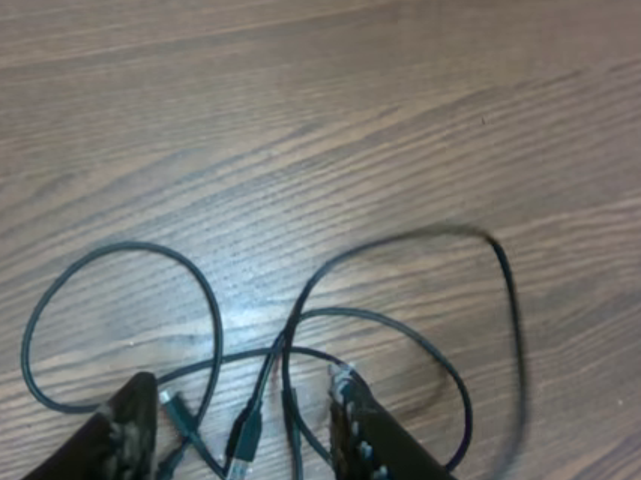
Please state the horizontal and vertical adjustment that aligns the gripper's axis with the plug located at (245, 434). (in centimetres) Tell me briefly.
Correction is 0.5 cm to the left and 16.6 cm down.

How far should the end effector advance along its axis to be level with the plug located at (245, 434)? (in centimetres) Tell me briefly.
I'd say 13.5 cm.

